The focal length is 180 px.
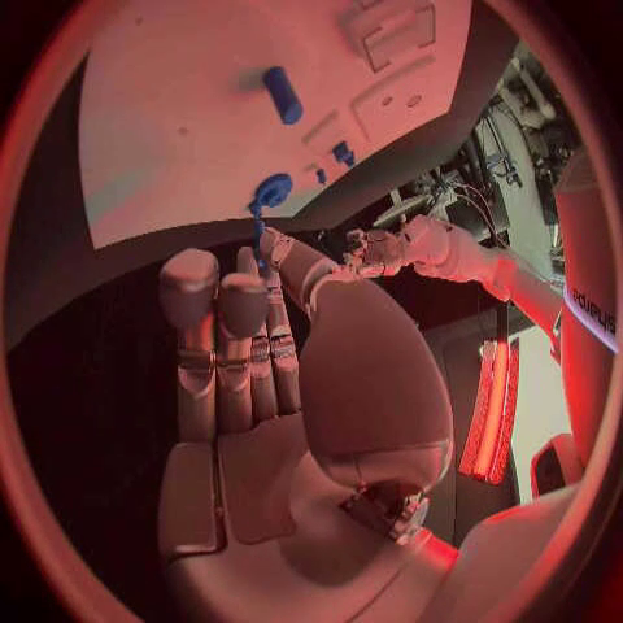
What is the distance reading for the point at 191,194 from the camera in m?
0.155

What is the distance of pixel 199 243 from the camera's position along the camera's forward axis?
27.6cm

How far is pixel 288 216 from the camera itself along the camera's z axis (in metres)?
0.390

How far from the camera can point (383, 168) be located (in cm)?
35.8

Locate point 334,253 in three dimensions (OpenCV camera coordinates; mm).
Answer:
(222, -384, 1443)

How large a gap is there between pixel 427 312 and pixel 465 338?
690mm

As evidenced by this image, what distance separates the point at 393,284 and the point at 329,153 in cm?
285.1

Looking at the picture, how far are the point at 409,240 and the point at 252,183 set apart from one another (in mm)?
301

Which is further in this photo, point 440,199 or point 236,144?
point 440,199

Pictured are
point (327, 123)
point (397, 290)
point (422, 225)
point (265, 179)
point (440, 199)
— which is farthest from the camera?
point (397, 290)

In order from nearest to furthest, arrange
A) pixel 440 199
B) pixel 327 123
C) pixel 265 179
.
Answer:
pixel 327 123, pixel 265 179, pixel 440 199

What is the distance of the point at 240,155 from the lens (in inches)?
5.81

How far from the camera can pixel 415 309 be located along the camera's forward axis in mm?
2533

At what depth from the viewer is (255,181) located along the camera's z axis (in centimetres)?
20.6

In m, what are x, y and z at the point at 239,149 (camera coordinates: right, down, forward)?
(-0.069, -0.130, 0.140)

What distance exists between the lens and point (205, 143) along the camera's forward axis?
0.360 ft

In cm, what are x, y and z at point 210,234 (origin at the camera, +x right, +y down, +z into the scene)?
(-17.4, -10.9, 27.3)

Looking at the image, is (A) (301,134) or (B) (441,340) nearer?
(A) (301,134)

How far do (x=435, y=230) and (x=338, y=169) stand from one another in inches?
8.92

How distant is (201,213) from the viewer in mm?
201

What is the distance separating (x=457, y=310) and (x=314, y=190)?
2.786 m

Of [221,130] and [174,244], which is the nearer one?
[221,130]

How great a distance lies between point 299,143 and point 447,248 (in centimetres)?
33.8
